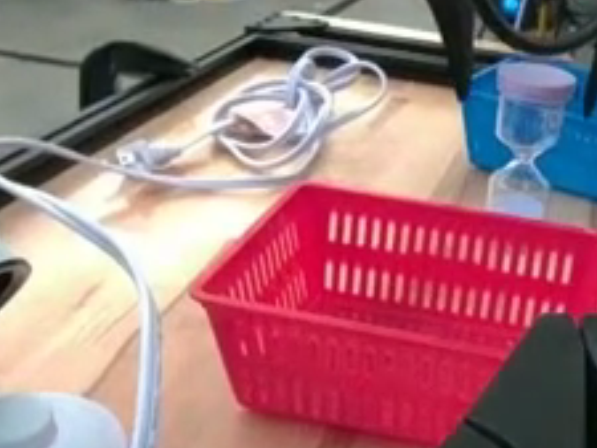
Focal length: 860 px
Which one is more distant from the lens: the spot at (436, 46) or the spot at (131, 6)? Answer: The spot at (131, 6)
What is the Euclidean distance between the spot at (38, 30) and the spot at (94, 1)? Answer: About 47.3 cm
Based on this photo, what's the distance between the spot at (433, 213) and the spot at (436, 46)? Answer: About 43.7 cm
